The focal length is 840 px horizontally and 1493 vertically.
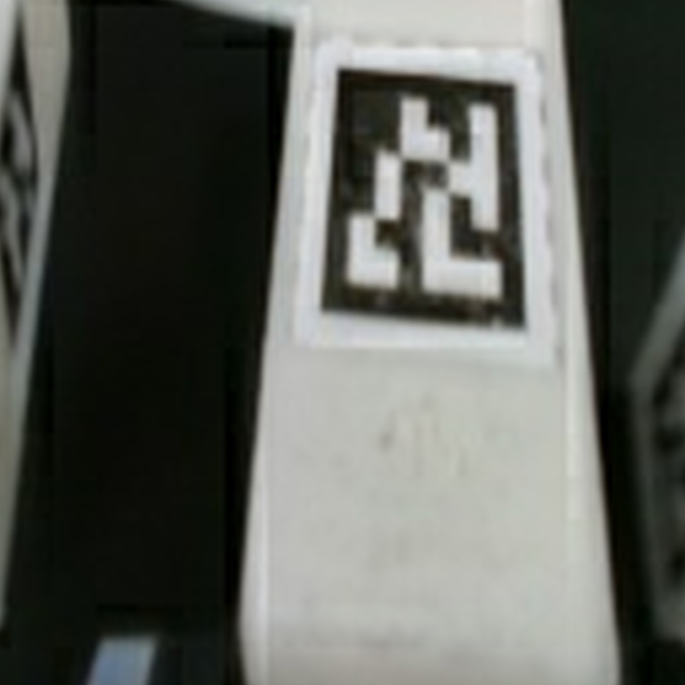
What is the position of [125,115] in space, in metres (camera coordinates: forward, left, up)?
(0.142, 0.036, 0.022)

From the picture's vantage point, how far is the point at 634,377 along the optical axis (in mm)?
136

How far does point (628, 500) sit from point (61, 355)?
0.087 m

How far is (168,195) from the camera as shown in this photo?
138 mm

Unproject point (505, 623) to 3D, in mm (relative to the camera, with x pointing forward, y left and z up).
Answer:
(69, -13, -13)

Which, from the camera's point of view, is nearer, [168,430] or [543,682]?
[543,682]

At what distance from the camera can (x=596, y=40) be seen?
168mm

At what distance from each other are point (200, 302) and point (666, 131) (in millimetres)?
92

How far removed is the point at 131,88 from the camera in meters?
0.144

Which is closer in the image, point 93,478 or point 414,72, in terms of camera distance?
point 414,72

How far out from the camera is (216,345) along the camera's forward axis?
0.425 ft

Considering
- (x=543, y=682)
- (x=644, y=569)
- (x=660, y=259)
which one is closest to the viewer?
(x=543, y=682)

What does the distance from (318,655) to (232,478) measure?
0.056m

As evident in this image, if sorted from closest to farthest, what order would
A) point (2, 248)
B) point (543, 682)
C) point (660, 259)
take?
point (543, 682), point (2, 248), point (660, 259)

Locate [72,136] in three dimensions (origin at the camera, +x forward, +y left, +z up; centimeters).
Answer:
(13.9, 4.4, 1.9)

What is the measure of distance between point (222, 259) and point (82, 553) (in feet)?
0.113

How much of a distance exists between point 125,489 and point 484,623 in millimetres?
65

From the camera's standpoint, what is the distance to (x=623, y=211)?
6.03 inches

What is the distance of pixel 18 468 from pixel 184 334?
0.083ft

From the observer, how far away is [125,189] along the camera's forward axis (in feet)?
0.449

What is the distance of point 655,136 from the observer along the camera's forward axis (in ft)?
0.530

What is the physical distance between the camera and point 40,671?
0.110 meters

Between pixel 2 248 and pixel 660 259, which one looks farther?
pixel 660 259
